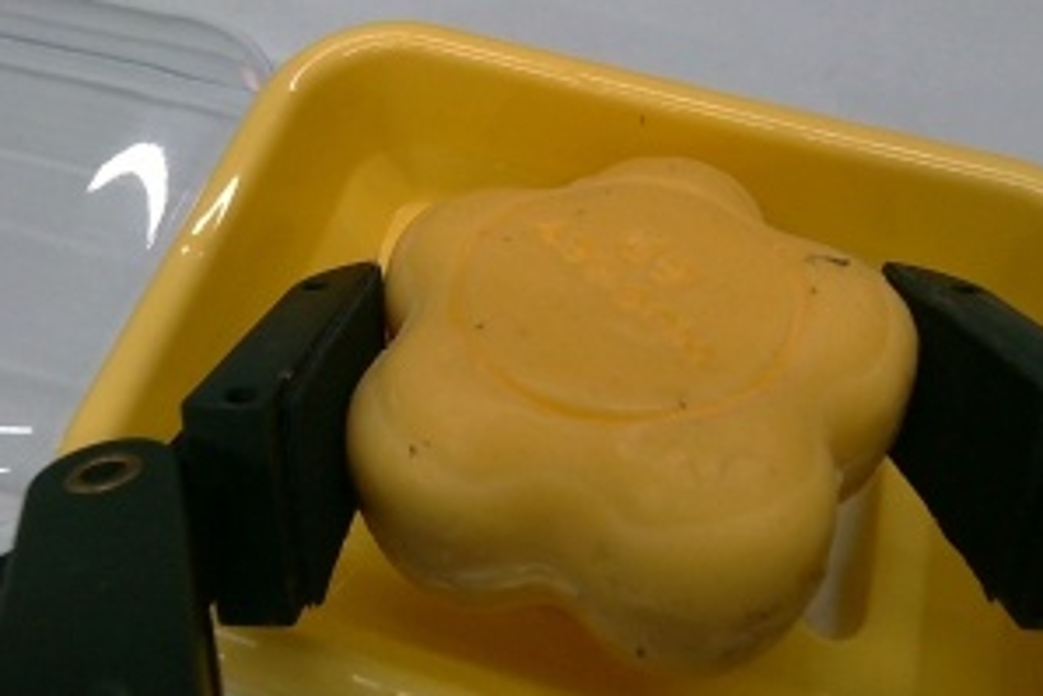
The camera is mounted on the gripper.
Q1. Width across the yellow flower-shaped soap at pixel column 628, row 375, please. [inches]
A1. 2.1

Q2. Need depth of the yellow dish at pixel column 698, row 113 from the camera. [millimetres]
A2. 110

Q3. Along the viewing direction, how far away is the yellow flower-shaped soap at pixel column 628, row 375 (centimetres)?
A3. 6.9

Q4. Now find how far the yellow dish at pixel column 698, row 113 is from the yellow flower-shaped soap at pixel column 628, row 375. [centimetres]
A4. 5.4

